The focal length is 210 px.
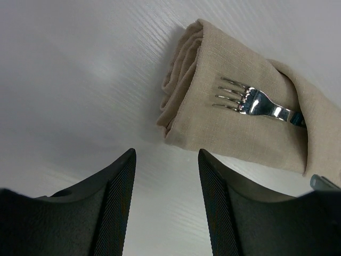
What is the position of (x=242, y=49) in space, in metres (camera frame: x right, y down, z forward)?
(0.051, -0.057, 0.150)

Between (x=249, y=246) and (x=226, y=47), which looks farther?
(x=226, y=47)

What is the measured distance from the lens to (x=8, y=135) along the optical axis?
0.127 m

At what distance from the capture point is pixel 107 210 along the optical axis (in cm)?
8.2

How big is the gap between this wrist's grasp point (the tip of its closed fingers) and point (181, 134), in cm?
1.9

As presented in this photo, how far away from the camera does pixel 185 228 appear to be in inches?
8.20

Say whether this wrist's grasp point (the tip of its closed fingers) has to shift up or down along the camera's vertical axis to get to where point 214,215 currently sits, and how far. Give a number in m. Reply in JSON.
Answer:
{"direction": "down", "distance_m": 0.023}

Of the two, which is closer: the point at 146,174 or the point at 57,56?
the point at 57,56

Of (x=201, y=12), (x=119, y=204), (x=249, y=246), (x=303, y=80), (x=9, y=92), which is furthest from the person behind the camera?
(x=303, y=80)

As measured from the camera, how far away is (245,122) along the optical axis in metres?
0.184

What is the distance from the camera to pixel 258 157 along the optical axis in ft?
0.639

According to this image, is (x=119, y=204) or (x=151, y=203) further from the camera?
(x=151, y=203)

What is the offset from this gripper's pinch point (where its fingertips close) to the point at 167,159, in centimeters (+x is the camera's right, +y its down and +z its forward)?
(0.0, 0.8, 2.8)

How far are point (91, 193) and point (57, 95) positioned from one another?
8.6 cm

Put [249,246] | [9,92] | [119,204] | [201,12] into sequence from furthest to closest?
[201,12], [9,92], [119,204], [249,246]

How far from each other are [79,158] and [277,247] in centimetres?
13.4

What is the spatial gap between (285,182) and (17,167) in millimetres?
272

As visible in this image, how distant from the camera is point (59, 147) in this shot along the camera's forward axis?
5.55 inches

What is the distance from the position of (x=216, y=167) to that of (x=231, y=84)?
0.077 m

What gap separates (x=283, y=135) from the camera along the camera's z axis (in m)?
0.205

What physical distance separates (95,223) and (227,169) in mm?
66

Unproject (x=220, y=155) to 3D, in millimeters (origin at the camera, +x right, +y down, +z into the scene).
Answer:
(48, 26, 200)

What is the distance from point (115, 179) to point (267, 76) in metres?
0.147

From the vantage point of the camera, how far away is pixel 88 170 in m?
0.153

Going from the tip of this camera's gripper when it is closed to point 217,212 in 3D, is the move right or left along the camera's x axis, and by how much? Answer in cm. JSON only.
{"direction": "right", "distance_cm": 2.5}

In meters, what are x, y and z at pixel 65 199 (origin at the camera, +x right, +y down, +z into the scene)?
(-0.031, 0.021, 0.061)

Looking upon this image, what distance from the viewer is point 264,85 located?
0.176 metres
